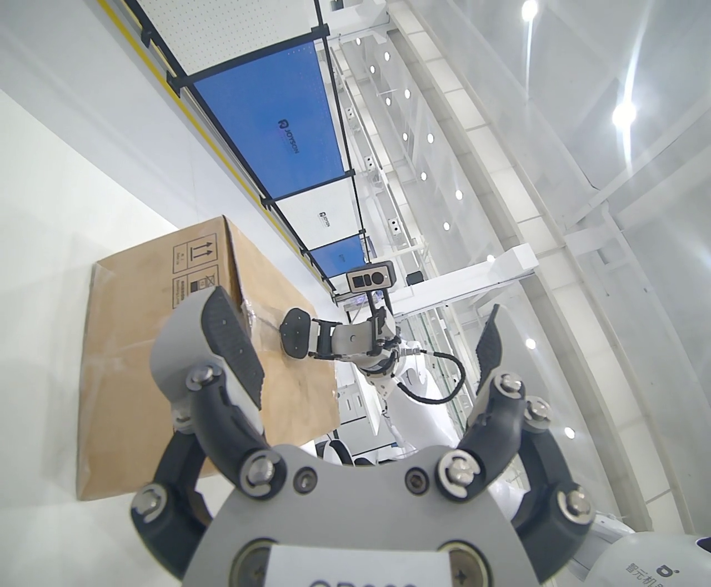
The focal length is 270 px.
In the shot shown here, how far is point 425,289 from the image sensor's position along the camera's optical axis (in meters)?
6.557

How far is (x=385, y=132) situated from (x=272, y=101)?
279.09 inches

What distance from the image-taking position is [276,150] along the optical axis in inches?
103.08

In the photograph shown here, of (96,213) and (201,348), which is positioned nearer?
(201,348)

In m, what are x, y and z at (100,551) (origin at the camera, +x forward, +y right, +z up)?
(0.196, -0.224, -0.221)

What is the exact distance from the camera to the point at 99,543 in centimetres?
19.8

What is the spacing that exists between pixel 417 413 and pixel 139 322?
1.260 feet

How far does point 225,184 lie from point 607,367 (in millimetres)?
8032

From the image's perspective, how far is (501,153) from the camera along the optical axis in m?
6.869

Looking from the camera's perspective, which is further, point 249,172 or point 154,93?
point 249,172

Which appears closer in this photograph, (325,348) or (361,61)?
(325,348)

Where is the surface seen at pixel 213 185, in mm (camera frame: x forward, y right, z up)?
(2060, -1179, 862)

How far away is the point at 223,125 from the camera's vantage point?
223.0 centimetres

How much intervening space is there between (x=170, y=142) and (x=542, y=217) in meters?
7.591

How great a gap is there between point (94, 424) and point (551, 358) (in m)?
8.666

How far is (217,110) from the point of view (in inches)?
82.52

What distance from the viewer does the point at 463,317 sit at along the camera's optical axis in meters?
7.986

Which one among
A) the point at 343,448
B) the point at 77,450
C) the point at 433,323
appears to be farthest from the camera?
the point at 433,323

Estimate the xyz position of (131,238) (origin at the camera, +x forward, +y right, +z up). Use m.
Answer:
(0.350, -0.317, 0.076)

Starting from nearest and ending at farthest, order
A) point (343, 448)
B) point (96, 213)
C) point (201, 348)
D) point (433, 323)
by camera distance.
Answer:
point (201, 348)
point (96, 213)
point (343, 448)
point (433, 323)

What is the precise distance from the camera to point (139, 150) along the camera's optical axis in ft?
4.244

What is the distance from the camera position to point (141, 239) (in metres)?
0.369

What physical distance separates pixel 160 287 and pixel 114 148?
56.13 inches
